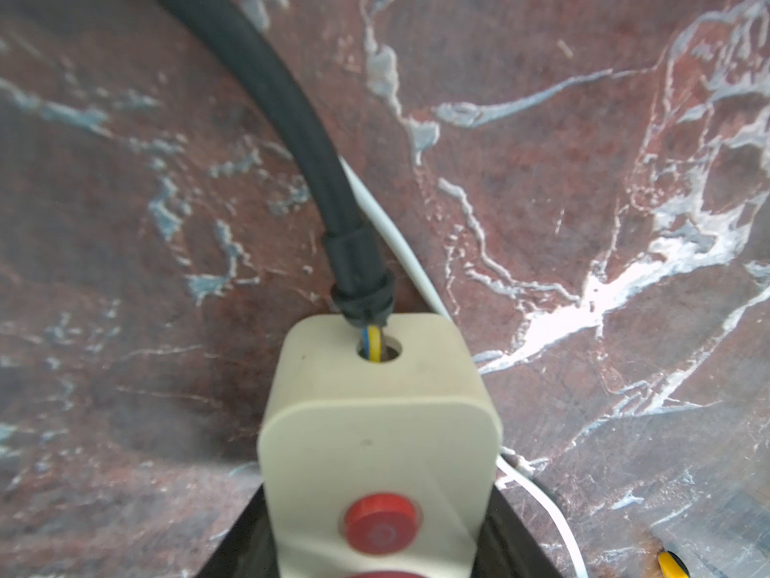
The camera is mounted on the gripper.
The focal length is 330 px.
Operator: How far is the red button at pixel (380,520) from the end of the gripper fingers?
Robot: I'd put it at 31 mm.
